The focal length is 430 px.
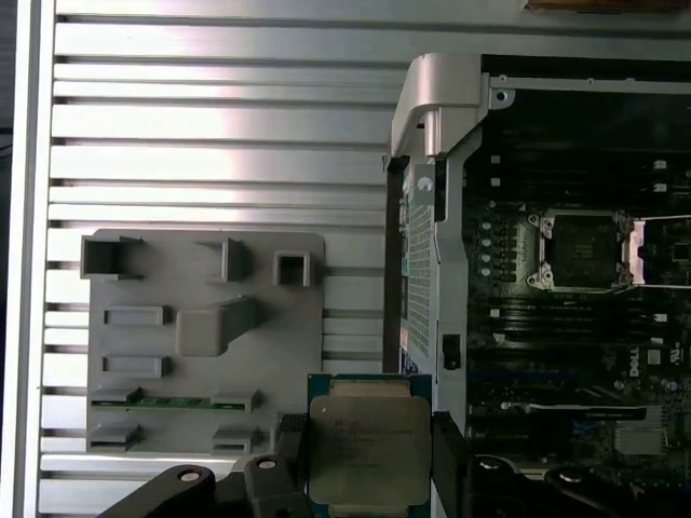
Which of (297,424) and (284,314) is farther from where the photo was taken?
(284,314)

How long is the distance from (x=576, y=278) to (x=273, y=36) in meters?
0.36

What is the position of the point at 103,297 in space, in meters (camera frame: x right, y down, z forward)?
(-0.225, 0.032, 0.399)

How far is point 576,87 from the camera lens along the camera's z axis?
0.24 m

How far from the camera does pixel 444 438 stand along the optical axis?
0.13 meters

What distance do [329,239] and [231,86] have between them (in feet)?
0.58

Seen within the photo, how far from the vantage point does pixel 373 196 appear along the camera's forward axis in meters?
0.41

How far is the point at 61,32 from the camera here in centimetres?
41.3

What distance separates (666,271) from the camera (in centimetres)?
38.8

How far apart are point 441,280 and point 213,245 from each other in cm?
22.8

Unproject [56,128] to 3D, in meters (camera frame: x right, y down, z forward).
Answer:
(-0.277, -0.130, 0.410)

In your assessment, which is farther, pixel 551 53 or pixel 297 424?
pixel 551 53

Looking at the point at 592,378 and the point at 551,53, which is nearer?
the point at 592,378

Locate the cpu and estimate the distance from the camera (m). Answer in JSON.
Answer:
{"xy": [370, 460], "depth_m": 0.149}

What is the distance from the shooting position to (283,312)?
1.314 feet

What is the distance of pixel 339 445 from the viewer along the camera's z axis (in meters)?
0.15

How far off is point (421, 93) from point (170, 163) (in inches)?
10.57

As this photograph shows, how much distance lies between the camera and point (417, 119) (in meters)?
0.26
